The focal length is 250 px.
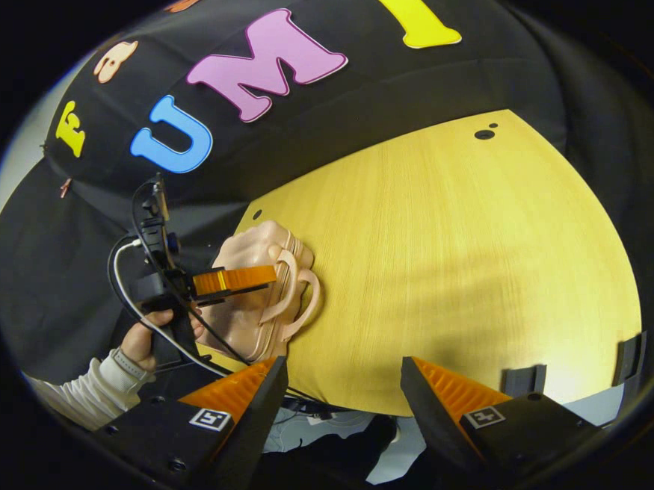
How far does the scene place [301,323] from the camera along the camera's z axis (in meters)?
0.41

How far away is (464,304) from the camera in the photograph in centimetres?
30.2

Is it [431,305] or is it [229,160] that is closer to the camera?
[431,305]

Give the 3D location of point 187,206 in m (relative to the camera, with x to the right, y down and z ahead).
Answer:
(-0.610, -0.198, 0.910)

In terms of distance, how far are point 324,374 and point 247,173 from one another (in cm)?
75.4

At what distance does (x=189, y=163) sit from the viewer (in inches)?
27.73

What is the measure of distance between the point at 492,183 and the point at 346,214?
0.35m

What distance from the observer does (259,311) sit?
1.287ft

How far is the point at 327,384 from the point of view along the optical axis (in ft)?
1.15

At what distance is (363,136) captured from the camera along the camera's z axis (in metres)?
0.65

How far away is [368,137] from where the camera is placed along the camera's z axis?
0.65 meters

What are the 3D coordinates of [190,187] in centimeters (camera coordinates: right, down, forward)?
(-54.2, -26.8, 82.3)

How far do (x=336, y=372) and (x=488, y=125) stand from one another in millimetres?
763

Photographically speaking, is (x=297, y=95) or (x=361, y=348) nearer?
(x=361, y=348)

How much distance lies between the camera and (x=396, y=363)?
0.31 metres

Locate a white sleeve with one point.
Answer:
[81, 391]

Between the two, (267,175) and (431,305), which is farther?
(267,175)

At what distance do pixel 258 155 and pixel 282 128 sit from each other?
0.15m
